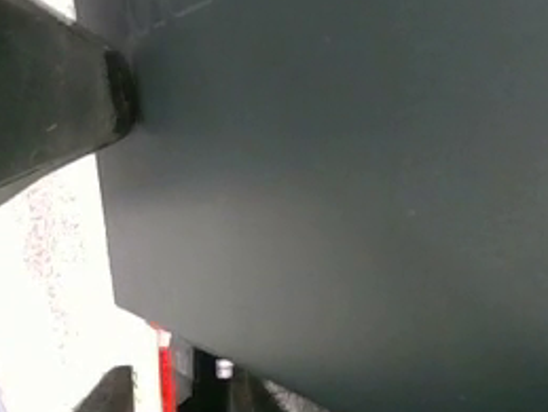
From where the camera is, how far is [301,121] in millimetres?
80

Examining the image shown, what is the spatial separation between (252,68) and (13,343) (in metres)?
0.408

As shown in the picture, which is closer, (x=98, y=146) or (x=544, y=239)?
(x=544, y=239)

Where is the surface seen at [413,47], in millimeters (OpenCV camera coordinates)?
(10, -12, 64)

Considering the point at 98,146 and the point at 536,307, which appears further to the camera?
the point at 98,146

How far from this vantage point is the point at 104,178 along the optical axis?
0.491ft

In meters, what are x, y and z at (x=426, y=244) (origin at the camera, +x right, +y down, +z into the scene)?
(0.012, 0.003, 0.068)

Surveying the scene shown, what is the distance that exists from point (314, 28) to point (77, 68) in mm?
61

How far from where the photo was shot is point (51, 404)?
14.97 inches

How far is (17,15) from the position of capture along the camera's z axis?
131 mm

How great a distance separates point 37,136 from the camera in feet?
0.434

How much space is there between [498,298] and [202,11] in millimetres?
53

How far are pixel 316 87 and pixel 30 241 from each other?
0.302 metres

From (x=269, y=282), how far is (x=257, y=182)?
0.011m

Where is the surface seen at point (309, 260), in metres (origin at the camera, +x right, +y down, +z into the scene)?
(0.003, 0.006, 0.084)

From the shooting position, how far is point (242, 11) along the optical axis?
0.088 m

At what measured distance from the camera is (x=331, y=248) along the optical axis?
8.0 centimetres

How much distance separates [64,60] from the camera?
0.417ft

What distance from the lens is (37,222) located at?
33.9cm
